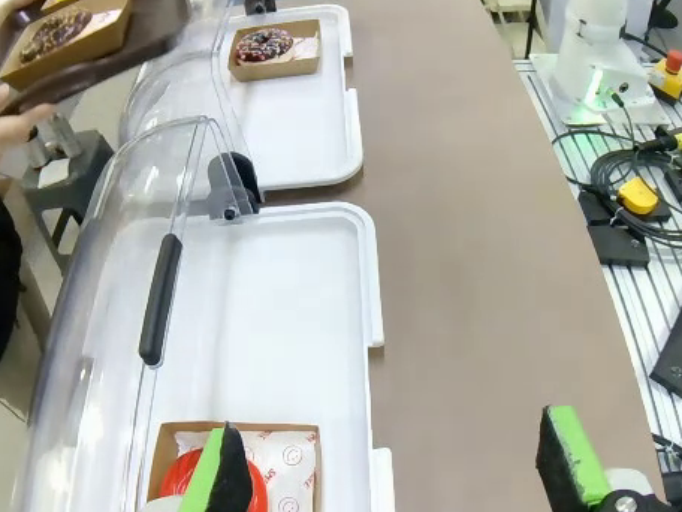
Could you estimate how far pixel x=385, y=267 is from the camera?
22.5 inches
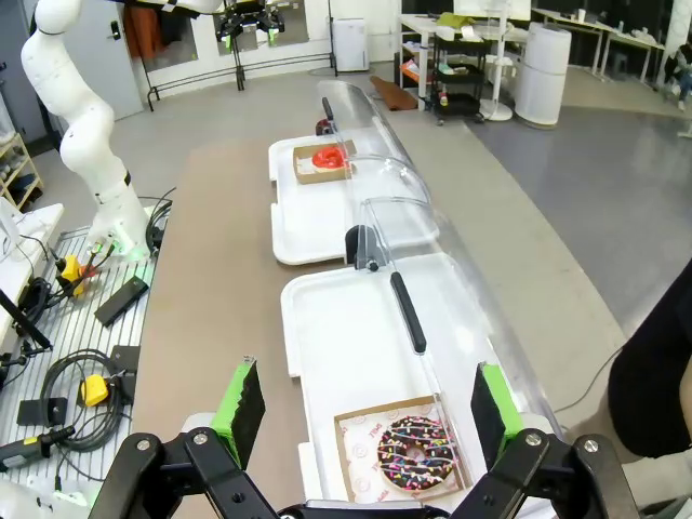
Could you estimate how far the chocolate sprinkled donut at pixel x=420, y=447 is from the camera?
16.6 inches
